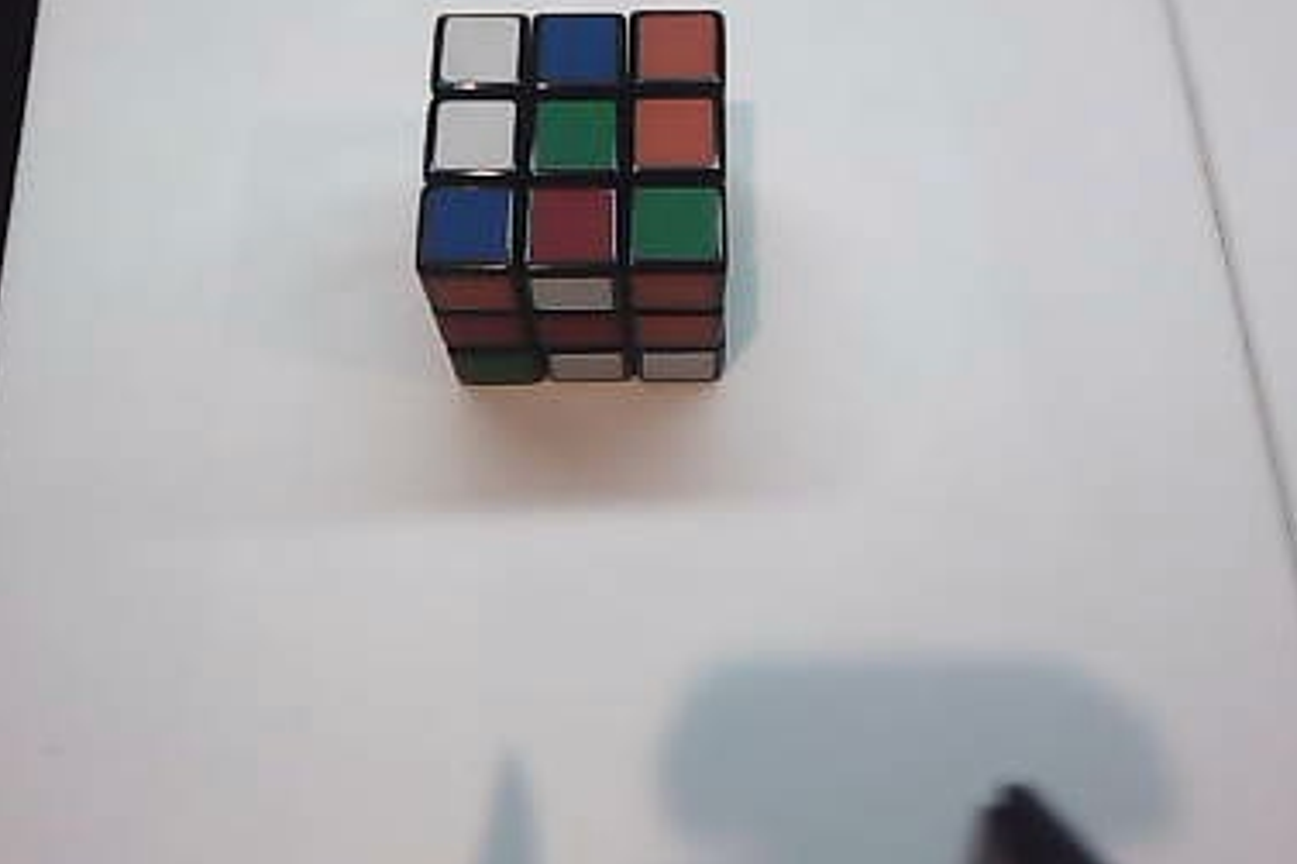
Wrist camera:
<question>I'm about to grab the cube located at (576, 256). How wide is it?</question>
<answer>Approximately 0.056 m.</answer>
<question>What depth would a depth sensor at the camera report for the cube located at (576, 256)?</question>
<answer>Roughly 0.283 m from the viewpoint.</answer>
